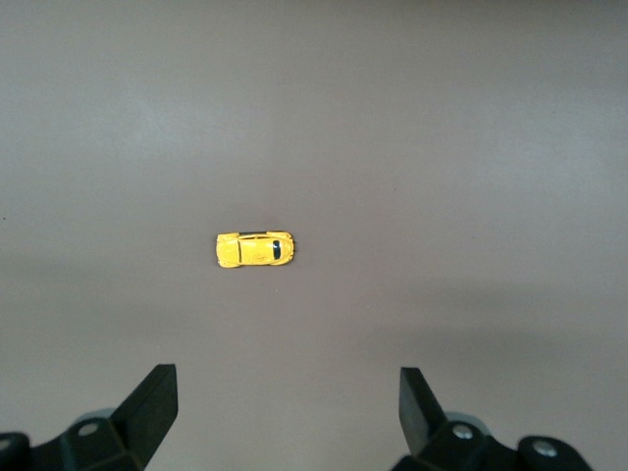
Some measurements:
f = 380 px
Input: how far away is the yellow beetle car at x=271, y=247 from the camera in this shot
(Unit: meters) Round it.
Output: 0.50 meters
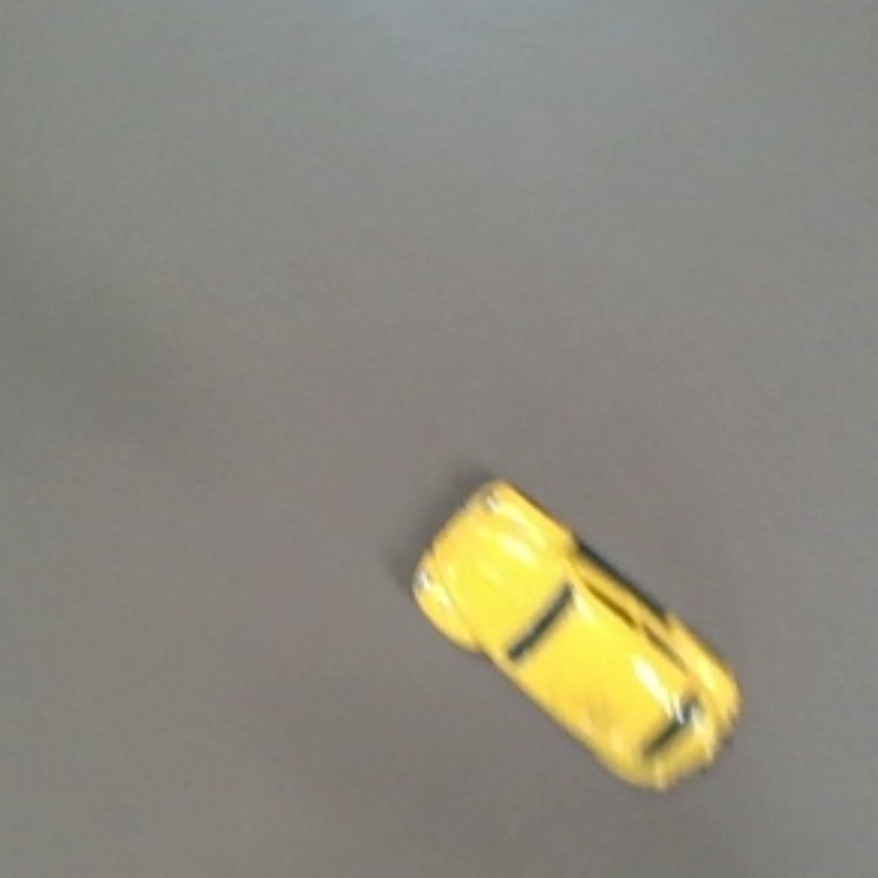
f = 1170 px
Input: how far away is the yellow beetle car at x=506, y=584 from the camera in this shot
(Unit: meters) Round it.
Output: 0.34 meters
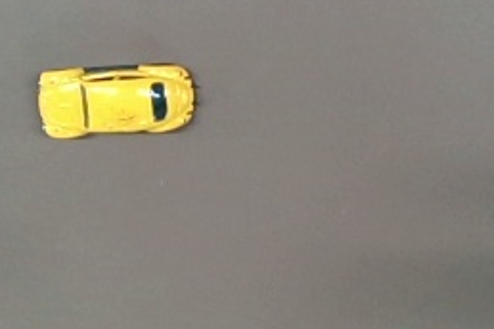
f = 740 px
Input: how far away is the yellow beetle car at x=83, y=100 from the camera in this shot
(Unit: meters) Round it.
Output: 0.49 meters
